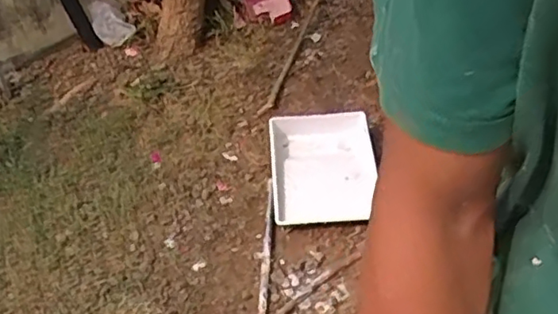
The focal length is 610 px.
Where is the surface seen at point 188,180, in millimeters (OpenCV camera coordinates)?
(-267, 68, 1786)

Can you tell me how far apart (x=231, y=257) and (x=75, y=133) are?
76.4 cm

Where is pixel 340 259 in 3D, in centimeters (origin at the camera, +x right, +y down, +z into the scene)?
(15.7, 26.2, 156.6)

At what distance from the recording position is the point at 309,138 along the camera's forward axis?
1.813 m

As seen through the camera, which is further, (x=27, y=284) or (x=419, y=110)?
(x=27, y=284)

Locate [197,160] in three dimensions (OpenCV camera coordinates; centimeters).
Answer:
(-24.8, 1.2, 183.7)

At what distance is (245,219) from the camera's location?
5.512 ft

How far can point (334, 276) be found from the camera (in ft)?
5.045

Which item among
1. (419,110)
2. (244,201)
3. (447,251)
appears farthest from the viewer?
(244,201)

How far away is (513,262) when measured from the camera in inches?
15.17

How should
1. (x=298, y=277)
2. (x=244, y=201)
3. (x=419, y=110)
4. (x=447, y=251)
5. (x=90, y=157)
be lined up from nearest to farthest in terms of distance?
(x=419, y=110) → (x=447, y=251) → (x=298, y=277) → (x=244, y=201) → (x=90, y=157)

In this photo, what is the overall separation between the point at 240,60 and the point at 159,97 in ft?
1.020

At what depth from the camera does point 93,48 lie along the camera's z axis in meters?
2.327

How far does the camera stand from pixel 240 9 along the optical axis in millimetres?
2287

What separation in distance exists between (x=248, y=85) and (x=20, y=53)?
936 mm

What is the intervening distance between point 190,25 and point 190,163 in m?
0.591

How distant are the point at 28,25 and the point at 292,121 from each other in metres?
1.118

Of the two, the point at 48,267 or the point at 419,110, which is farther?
the point at 48,267

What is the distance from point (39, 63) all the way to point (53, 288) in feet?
3.494

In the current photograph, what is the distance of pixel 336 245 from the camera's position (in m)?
1.586

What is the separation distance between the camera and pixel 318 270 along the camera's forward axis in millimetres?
1549

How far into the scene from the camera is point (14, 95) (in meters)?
2.182

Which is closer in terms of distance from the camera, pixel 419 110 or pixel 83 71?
pixel 419 110
